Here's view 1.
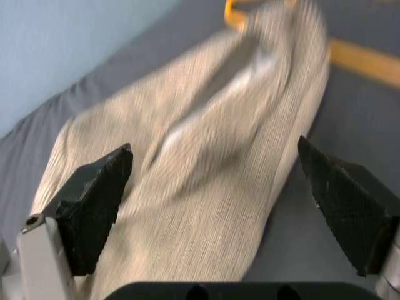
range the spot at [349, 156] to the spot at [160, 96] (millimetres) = 228
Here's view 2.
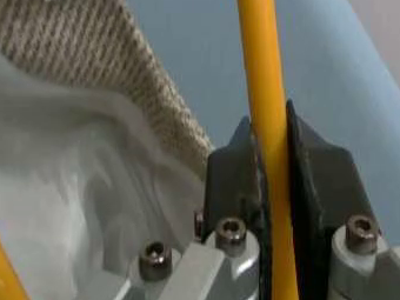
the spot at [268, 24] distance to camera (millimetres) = 116
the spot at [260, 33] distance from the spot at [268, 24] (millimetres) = 4
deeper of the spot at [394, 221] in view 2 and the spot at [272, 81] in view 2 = spot at [394, 221] in view 2
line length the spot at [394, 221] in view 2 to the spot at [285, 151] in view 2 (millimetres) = 430
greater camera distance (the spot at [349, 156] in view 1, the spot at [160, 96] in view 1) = spot at [160, 96] in view 1
